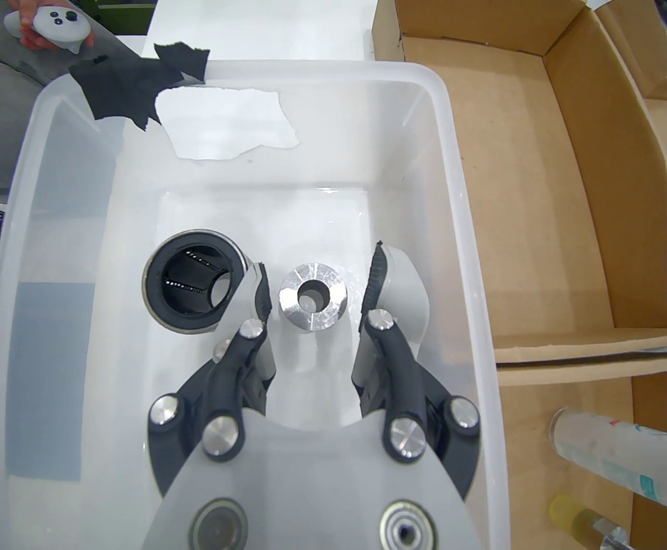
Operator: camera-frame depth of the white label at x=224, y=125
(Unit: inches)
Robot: Estimated at 5.6 inches.
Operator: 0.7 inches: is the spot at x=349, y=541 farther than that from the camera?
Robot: Yes
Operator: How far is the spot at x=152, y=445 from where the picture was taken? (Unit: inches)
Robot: Depth: 2.4 inches.
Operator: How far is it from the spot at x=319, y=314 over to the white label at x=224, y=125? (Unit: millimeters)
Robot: It's about 123 millimeters.
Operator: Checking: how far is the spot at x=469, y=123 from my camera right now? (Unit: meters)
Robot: 0.227 meters.
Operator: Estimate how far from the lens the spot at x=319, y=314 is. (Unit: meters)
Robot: 0.139 meters.
